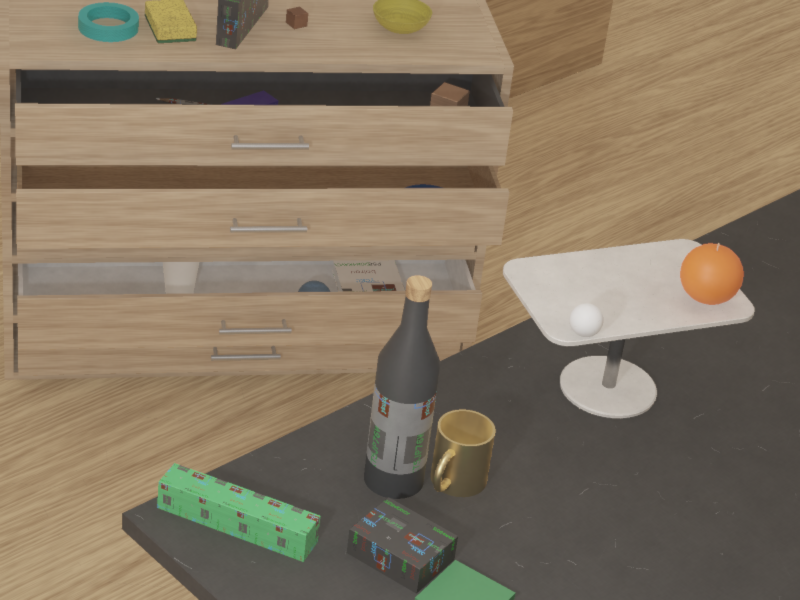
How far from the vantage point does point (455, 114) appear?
3375mm

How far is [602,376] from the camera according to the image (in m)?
2.668

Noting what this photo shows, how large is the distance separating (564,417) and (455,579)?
0.374m

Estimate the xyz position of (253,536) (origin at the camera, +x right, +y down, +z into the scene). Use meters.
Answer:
(-0.175, 0.282, 2.327)

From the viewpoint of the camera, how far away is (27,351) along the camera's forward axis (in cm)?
365.5

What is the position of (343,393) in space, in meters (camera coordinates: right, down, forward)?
(-0.109, 0.181, 3.771)

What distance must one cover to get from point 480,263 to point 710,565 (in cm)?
141.3

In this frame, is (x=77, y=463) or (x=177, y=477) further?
(x=77, y=463)

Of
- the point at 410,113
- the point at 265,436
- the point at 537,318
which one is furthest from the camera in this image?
the point at 265,436

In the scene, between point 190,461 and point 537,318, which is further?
point 190,461

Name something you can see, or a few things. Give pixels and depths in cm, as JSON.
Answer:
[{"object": "ball", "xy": [586, 320], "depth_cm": 243.4}, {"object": "bottle", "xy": [403, 401], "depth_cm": 234.0}]

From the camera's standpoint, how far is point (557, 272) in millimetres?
2577

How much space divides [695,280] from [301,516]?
0.604m

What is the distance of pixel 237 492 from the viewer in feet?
7.682

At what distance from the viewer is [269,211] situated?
11.034 feet

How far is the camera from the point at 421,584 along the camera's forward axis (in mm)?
2292

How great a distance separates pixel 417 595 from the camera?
2.276 metres

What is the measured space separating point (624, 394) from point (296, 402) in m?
1.205
